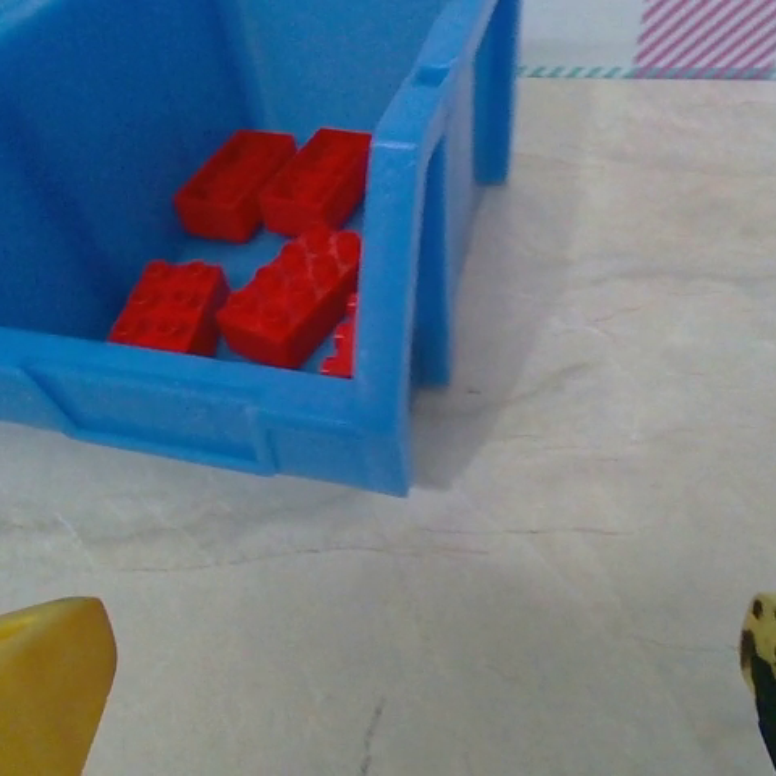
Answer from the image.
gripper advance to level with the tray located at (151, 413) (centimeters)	9
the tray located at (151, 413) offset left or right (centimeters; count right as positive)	-8
